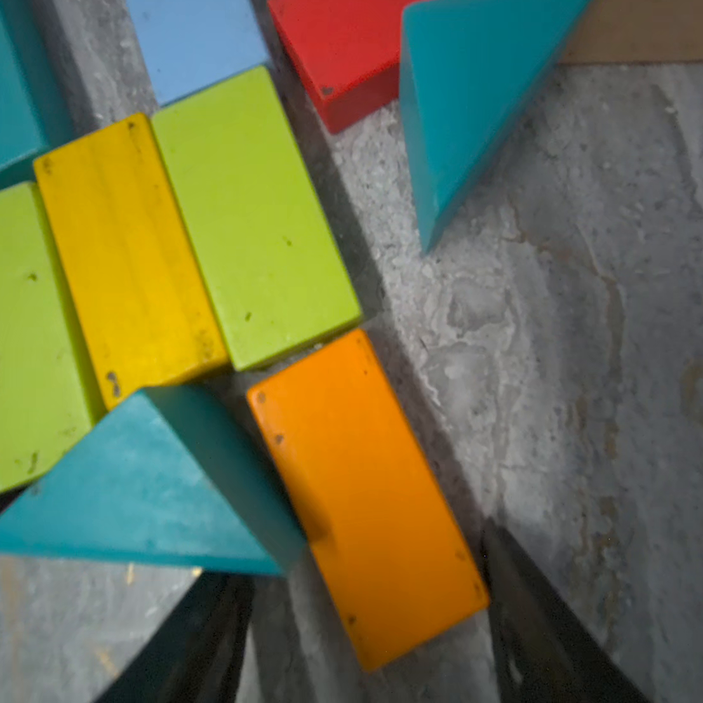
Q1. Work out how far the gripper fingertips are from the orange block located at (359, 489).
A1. 0.021 m

